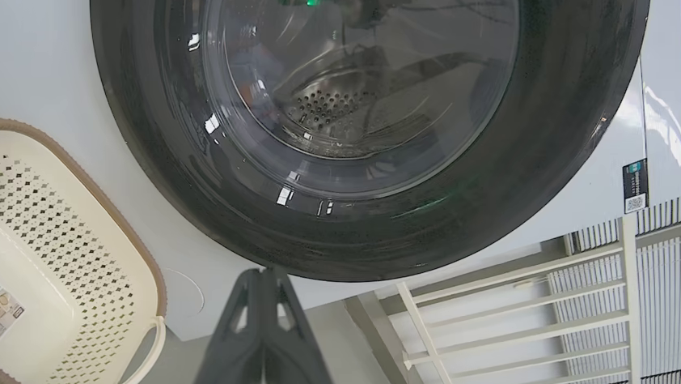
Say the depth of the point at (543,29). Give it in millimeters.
349 millimeters.
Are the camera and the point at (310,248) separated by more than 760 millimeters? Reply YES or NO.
NO.
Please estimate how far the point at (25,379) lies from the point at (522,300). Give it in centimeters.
Estimated: 164.4 centimeters.
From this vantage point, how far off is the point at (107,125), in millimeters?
Approximately 404 millimeters.
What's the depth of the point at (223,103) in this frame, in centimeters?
Looks like 40.2 centimeters.
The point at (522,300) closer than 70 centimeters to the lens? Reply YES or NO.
NO.
